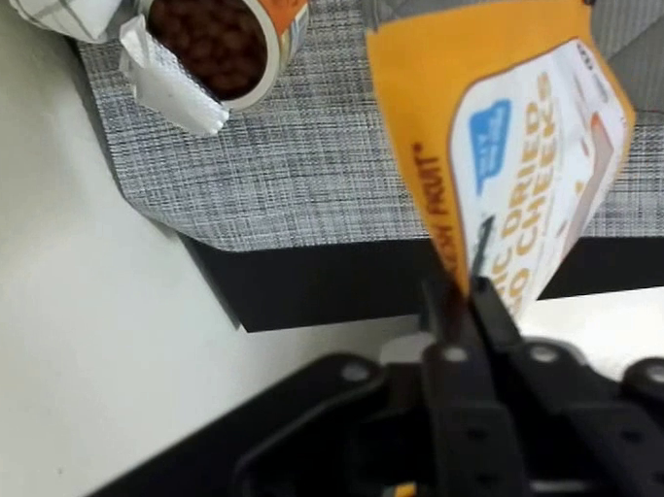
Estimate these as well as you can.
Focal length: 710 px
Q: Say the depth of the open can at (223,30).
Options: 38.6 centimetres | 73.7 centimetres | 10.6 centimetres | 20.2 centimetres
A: 38.6 centimetres
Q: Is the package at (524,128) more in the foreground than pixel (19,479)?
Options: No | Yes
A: Yes
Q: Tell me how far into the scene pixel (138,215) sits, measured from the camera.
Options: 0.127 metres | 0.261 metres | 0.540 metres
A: 0.540 metres
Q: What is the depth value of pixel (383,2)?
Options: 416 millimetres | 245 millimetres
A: 416 millimetres
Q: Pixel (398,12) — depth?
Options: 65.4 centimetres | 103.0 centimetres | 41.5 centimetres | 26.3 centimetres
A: 41.5 centimetres
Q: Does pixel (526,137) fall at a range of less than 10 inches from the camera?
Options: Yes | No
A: Yes
